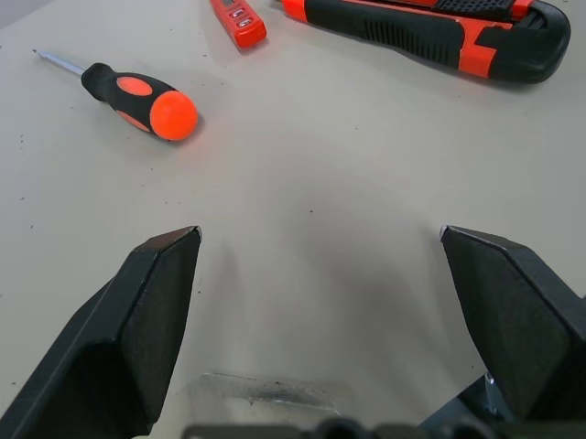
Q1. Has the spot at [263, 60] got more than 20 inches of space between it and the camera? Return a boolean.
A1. false

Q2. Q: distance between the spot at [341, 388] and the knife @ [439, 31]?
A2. roughly 5.5 inches

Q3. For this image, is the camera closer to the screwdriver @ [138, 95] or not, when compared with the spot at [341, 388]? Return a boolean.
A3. false

